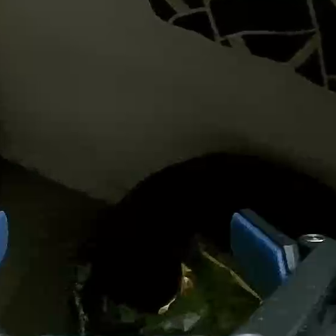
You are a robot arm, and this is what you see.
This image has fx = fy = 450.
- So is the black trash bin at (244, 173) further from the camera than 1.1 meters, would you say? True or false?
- false
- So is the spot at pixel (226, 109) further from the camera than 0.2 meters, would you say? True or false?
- true
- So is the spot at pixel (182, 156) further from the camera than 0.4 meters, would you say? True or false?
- true
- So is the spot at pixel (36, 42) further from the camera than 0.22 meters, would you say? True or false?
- true
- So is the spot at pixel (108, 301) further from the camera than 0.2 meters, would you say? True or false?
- true
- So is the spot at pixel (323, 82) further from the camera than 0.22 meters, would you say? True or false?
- true
